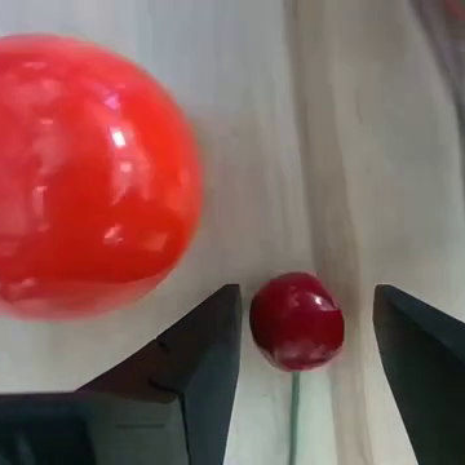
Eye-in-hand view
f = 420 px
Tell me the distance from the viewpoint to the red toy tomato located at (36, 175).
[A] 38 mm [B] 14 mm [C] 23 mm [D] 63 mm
D

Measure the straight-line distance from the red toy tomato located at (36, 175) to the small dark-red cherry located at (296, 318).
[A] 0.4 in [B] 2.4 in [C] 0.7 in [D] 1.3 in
B

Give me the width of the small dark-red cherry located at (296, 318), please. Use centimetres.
2.2 cm

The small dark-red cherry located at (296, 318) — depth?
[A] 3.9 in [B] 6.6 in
A

